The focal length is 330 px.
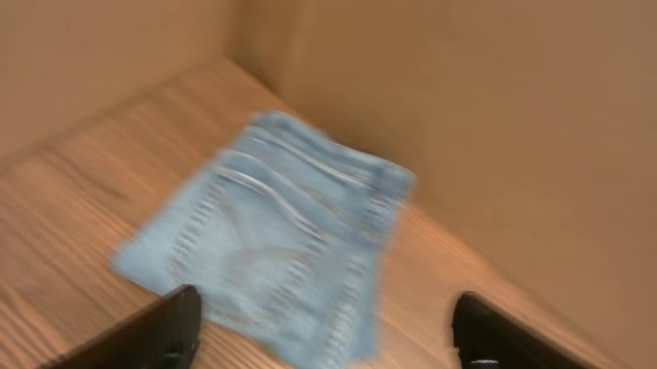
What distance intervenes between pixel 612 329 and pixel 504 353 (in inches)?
19.66

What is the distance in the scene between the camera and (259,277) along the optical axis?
32.0 cm

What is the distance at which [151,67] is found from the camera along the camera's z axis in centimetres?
42.3

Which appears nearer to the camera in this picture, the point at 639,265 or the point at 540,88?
the point at 540,88

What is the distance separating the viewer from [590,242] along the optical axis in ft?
1.205

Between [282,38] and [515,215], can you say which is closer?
[515,215]

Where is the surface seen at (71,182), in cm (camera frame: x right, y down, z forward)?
(-27.7, -0.4, 35.3)

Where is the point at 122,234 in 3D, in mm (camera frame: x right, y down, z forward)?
(-215, 49, 342)

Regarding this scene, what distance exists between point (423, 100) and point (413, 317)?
0.252 m

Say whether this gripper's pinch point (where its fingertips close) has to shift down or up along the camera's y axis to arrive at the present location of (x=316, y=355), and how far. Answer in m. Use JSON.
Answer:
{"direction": "down", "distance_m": 0.122}

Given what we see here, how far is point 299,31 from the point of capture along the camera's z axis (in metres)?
0.415

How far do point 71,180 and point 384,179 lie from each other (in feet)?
1.129

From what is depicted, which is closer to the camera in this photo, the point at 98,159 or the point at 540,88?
the point at 540,88

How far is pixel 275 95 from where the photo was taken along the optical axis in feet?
1.659

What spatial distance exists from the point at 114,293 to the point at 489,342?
0.345 meters

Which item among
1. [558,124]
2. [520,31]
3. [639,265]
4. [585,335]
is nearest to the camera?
[520,31]

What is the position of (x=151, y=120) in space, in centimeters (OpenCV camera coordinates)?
(-22.7, -8.4, 42.1)

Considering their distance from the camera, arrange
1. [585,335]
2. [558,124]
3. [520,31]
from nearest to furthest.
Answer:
[520,31]
[558,124]
[585,335]

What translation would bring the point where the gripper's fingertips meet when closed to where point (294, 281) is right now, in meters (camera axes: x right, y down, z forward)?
(-0.035, 0.060, 0.234)

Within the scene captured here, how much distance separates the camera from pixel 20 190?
33.4 centimetres

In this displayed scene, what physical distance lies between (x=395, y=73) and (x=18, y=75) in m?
0.374

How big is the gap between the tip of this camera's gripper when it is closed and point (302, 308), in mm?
240

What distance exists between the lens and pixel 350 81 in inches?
16.42

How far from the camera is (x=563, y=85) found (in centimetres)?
29.5

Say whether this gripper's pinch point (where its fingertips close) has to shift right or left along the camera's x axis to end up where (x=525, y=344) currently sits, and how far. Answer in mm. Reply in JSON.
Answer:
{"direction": "right", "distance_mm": 38}

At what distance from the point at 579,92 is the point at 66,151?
52.3cm

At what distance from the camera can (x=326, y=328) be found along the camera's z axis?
1.034 ft
